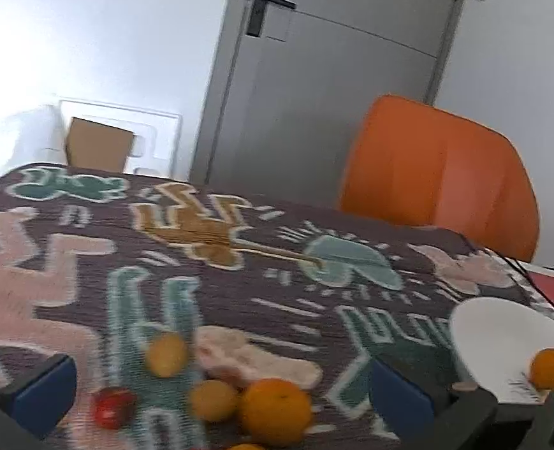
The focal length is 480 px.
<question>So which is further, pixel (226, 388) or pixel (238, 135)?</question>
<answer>pixel (238, 135)</answer>
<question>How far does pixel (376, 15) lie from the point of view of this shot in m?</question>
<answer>1.67</answer>
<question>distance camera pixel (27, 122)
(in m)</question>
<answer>1.44</answer>
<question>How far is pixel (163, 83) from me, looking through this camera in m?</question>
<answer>1.64</answer>
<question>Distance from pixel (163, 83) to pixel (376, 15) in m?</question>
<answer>0.85</answer>
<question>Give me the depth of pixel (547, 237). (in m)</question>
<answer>1.18</answer>
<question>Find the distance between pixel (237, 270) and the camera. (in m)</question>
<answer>0.42</answer>
